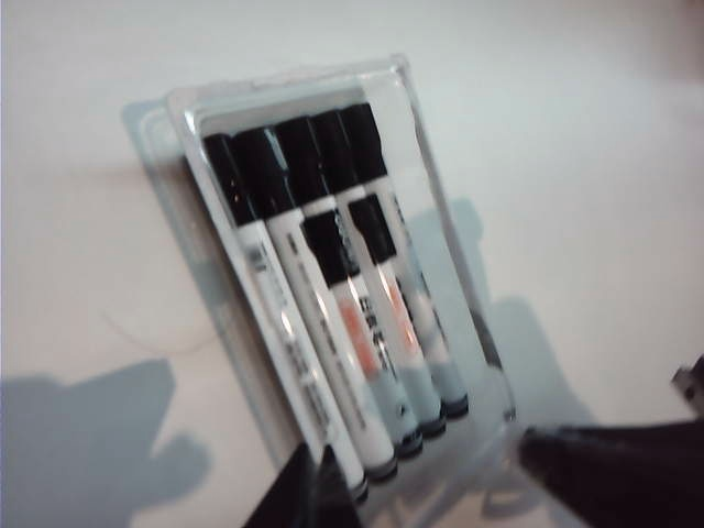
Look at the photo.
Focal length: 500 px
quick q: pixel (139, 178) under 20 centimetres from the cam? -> yes
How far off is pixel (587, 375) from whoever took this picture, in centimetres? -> Somewhere near 31.6 centimetres.
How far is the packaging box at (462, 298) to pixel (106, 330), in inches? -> About 6.3 inches.
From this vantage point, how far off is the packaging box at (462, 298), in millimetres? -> Maybe 250 millimetres.
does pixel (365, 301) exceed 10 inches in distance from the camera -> no
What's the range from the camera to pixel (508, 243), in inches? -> It's about 11.0 inches away.
